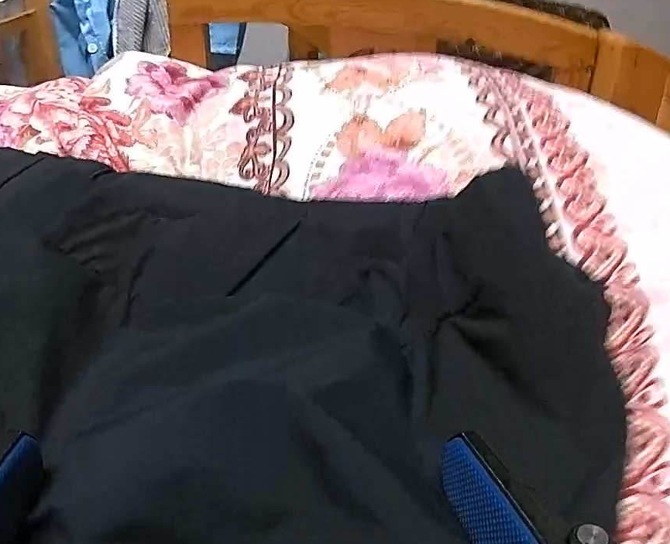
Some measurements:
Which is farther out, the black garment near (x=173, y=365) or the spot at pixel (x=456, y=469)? the black garment near (x=173, y=365)
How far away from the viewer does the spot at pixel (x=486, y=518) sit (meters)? 0.082 metres
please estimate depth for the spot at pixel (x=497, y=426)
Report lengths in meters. 0.121 metres
